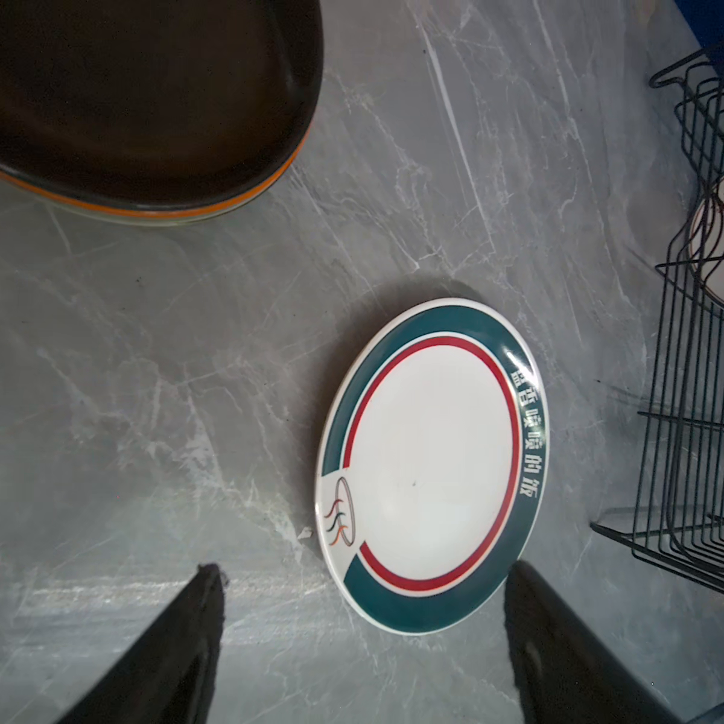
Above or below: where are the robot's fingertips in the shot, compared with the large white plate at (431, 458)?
The robot's fingertips appear below the large white plate at (431, 458) in the shot.

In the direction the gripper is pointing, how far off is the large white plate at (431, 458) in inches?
5 inches along the approach axis.

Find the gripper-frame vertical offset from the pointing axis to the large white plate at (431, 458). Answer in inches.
It's 3 inches down in the gripper's frame.

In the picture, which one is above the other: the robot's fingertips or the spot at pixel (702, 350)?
The spot at pixel (702, 350) appears above the robot's fingertips in the picture.

